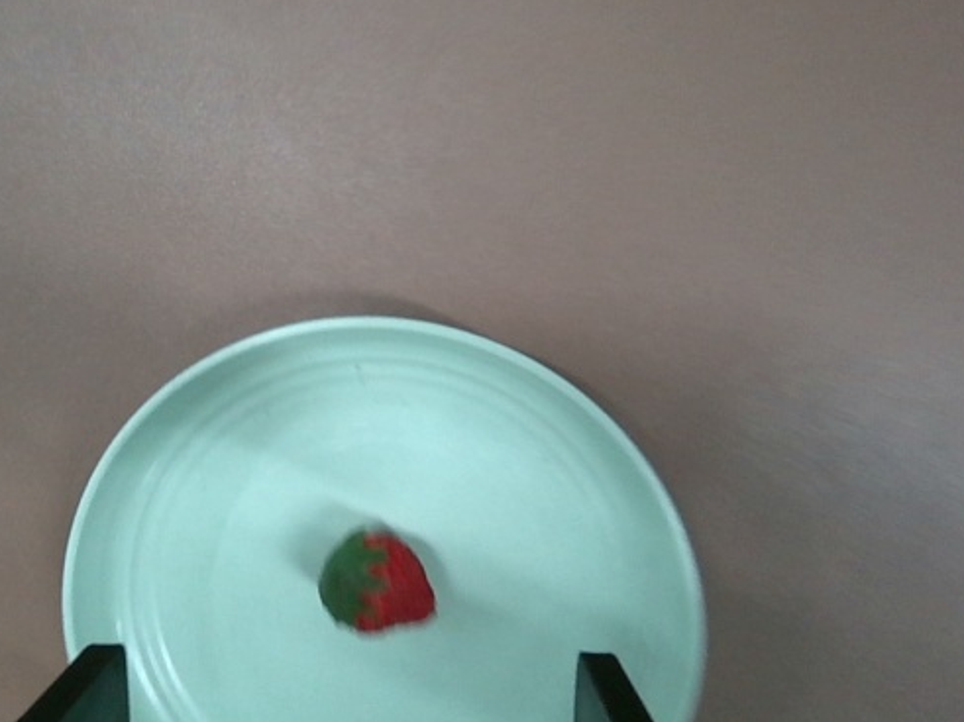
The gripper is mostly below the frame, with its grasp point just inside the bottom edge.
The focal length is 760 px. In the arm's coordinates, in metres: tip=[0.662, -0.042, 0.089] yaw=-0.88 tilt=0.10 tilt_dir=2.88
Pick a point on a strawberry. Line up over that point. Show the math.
Strawberry: pixel (375, 585)
Where the gripper would land: (384, 583)
Gap right in the image: about -0.003 m
Gap up in the image: about 0.000 m
Image right, in the arm's axes = (cos(yaw), sin(yaw)) = (cos(-0.88), sin(-0.88)) = (0.637, -0.771)
Image up, in the arm's axes = (-sin(yaw), cos(yaw)) = (0.771, 0.637)
Move = gap right * image right + gap up * image up = -0.003 * (0.637, -0.771) + 0.000 * (0.771, 0.637) = (-0.002, 0.002) m
Target = tip + move = (0.662, -0.042) + (-0.002, 0.002) = (0.660, -0.040) m
Length of the move = sqrt((-0.002)^2 + 0.002^2) = 0.003 m
Lined up already (within 0.02 m)? 0.003 < 0.02, so yes
